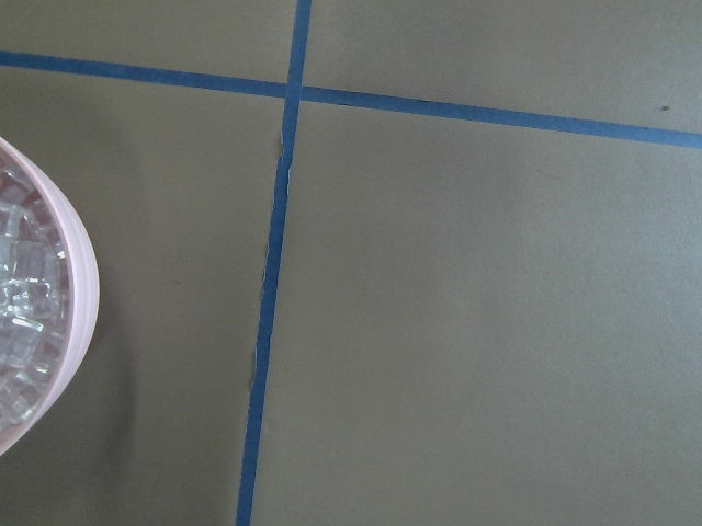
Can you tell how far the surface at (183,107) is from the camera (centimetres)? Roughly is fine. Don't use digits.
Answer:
thirty-five centimetres
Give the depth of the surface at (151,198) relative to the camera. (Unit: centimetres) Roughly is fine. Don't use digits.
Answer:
thirty-four centimetres
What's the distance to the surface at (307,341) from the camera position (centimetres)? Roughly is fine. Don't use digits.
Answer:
thirty-five centimetres
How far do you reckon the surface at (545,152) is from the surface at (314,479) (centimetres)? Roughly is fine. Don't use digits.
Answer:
twenty-eight centimetres
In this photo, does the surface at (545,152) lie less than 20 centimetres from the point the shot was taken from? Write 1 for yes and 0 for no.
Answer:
0
